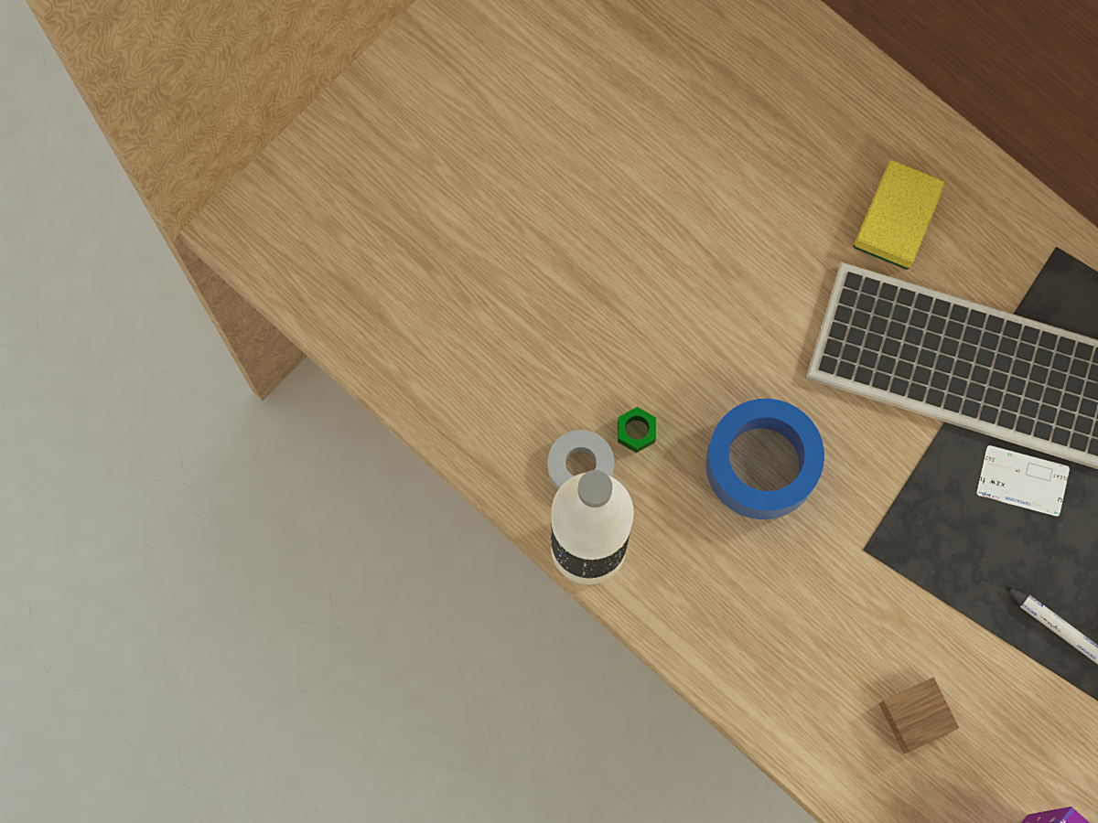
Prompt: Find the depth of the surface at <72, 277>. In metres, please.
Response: about 2.79 metres

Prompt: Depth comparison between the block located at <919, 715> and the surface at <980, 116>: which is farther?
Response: the surface at <980, 116>

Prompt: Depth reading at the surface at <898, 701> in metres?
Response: about 1.93 metres

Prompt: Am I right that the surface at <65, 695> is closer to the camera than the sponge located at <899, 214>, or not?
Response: no

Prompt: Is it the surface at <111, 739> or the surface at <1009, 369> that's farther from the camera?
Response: the surface at <111, 739>

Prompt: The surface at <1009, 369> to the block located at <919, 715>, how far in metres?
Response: about 0.37 metres

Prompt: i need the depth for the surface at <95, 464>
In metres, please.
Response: about 2.73 metres

